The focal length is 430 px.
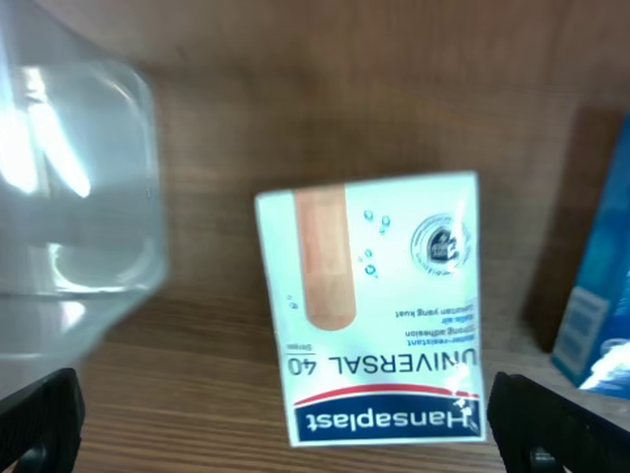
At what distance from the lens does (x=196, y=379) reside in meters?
0.218

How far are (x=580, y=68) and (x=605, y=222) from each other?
0.064 metres

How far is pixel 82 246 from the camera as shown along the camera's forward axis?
210mm

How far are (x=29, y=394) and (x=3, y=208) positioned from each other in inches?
7.07

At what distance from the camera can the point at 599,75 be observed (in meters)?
0.178

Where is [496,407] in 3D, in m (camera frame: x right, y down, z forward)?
(0.040, 0.038, 0.095)

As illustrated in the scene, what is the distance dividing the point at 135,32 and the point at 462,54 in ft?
0.478

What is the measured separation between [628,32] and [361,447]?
0.219 meters

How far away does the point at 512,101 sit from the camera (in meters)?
0.183

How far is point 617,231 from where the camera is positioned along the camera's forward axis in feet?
0.549

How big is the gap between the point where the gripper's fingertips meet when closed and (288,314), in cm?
7.1

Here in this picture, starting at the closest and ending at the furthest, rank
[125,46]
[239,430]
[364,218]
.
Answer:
1. [364,218]
2. [125,46]
3. [239,430]

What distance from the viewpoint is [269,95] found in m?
0.190

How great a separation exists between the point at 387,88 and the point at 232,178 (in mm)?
80

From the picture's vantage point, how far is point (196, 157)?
0.649 feet

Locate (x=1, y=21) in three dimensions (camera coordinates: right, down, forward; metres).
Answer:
(-0.150, -0.103, 0.195)

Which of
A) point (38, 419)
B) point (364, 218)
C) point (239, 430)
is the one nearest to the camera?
point (38, 419)

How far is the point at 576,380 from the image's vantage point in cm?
17.3

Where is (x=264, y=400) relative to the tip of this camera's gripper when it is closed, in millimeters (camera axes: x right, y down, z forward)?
(-22, 49, 122)

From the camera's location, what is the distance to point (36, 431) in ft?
0.246

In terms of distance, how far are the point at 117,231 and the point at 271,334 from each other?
92 mm

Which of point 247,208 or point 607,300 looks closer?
point 607,300

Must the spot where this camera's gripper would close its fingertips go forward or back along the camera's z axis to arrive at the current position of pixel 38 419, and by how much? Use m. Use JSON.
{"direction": "back", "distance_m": 0.019}

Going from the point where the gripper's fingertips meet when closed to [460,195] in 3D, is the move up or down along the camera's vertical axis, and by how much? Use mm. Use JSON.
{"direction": "up", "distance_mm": 49}

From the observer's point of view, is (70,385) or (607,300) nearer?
(70,385)

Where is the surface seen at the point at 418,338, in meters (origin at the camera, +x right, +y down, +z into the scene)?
(0.038, 0.038, 0.161)

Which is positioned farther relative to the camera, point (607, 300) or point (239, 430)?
point (239, 430)
